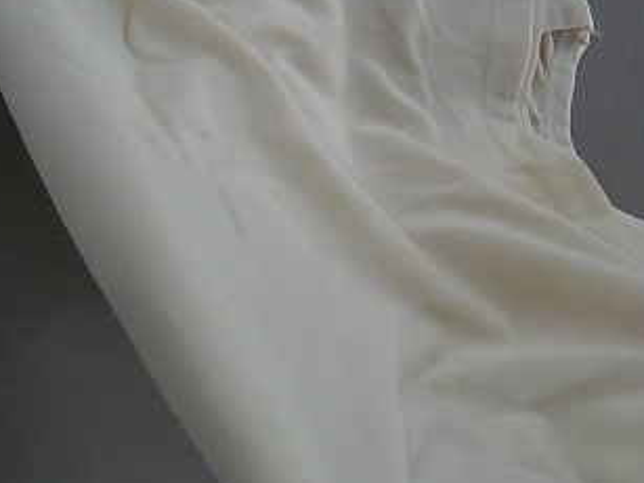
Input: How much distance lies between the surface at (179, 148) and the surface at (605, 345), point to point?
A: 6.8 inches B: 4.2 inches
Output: A
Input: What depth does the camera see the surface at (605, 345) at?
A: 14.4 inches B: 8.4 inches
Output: A
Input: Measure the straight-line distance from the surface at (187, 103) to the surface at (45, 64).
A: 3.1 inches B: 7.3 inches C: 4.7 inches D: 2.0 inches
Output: A
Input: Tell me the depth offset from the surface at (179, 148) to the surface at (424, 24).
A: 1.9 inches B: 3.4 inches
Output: B
